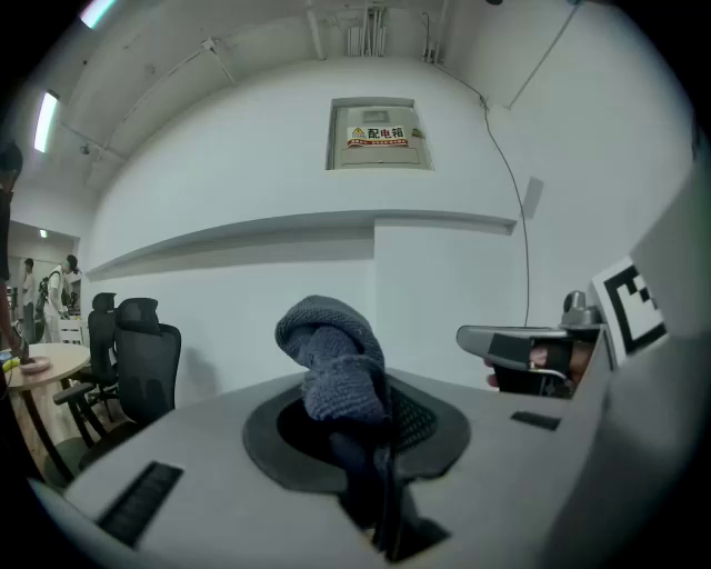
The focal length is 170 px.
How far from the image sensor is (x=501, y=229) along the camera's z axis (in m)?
0.619

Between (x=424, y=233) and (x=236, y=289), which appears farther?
(x=236, y=289)

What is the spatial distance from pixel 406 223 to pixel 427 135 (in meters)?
0.504

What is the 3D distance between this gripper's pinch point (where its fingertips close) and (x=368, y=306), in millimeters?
640

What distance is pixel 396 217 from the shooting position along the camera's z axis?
2.086ft

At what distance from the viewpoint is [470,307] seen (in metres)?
0.615

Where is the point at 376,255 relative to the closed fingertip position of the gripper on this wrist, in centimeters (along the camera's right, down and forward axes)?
(7.0, -16.4, 52.7)

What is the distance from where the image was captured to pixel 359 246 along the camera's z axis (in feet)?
2.495

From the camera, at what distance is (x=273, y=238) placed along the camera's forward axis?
2.590ft

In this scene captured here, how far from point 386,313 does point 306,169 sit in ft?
2.256

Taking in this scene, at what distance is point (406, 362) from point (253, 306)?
30.29 inches

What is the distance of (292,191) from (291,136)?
1.170 ft

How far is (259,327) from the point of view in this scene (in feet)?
2.549

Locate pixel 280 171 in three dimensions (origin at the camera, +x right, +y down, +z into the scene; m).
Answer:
(-0.334, -0.499, 0.628)

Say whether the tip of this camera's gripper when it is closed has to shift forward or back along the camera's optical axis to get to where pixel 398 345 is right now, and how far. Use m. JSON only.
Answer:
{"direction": "forward", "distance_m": 0.510}

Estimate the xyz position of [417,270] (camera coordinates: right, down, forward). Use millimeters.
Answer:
(238, -51, 628)

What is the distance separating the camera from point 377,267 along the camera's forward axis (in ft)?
2.083

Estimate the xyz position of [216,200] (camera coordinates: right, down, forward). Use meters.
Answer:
(-0.698, -0.417, 0.644)

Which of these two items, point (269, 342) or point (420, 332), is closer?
point (420, 332)

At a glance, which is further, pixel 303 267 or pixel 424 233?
pixel 303 267

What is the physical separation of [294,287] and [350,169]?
578 millimetres

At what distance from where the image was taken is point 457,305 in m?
0.617

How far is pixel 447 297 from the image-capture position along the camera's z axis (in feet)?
2.034

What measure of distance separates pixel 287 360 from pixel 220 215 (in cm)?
78.2

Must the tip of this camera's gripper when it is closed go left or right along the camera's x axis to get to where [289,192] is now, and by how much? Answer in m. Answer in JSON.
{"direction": "left", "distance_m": 0.282}
